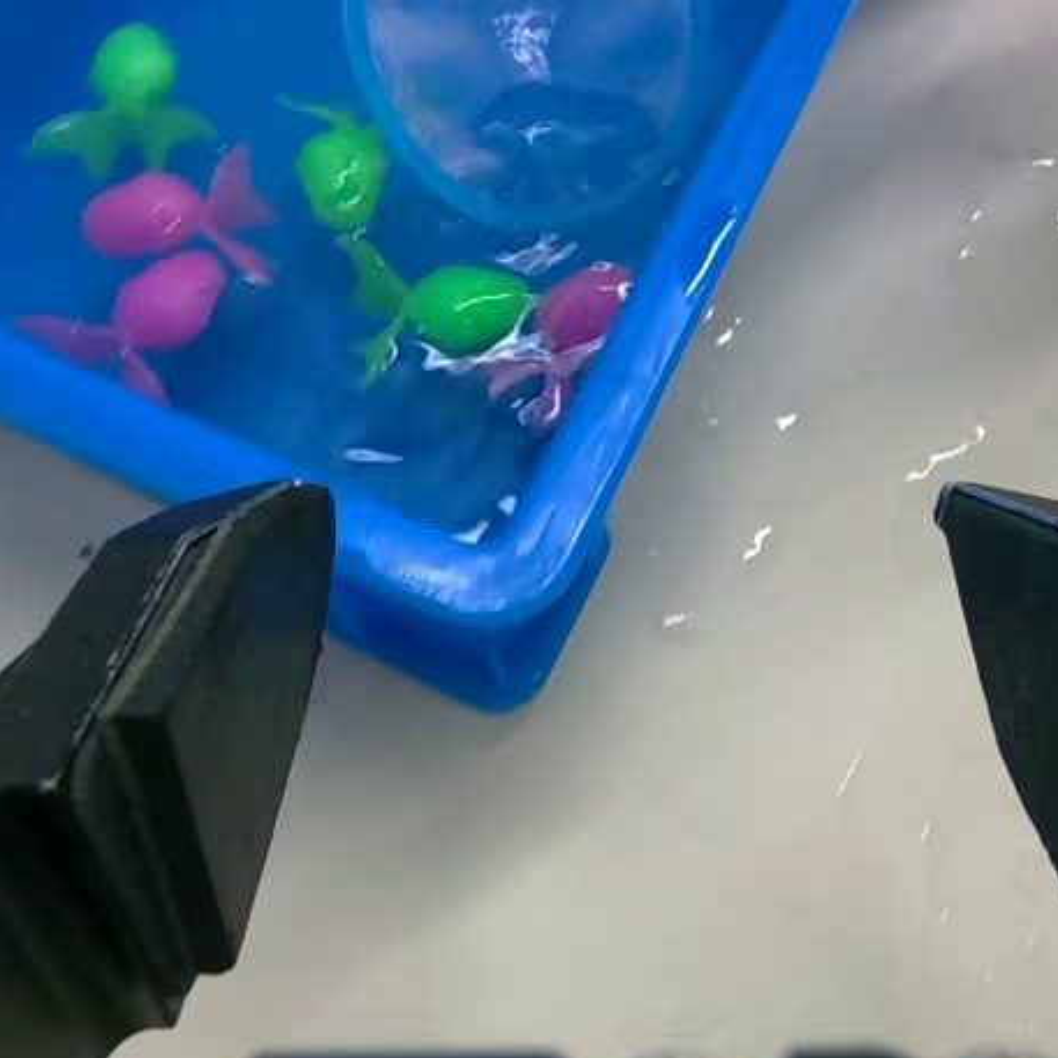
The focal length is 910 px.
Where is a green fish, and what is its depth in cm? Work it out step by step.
Location: (133, 75)
Opposite edges: (46, 154), (175, 76)
Apparent size = sqrt((175 - 46)**2 + (154 - 76)**2) = 151 px
Actual size ~ 3.4 cm
Depth = focal length * actual size / apparent size = 910 * 3.4 / 151 = 20.5 cm
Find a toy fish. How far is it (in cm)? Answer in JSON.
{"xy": [343, 163], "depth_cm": 19.2}
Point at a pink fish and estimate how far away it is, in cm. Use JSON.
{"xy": [153, 214], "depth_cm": 18.8}
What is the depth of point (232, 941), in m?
0.068
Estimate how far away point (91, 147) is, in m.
0.200
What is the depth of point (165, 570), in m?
0.068
